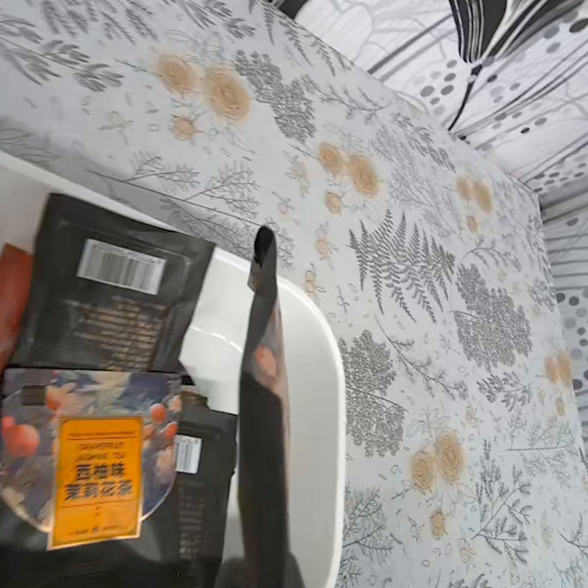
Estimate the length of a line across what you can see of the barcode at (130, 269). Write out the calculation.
Physical size: about 3.5 cm
Edge pixels: (81, 256), (161, 278)
Size in the image = sqrt((161 - 81)^2 + (278 - 256)^2) = 83 px
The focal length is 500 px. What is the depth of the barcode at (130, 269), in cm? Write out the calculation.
Distance from the camera = focal length * physical size / size in the image = 500 * 3.5 / 83 = 21.1 cm
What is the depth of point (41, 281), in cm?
20.1
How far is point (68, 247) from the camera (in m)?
0.202
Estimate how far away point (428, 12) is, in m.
0.444
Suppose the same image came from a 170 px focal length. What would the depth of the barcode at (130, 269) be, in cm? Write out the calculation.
Distance from the camera = focal length * physical size / size in the image = 170 * 3.5 / 83 = 7.2 cm
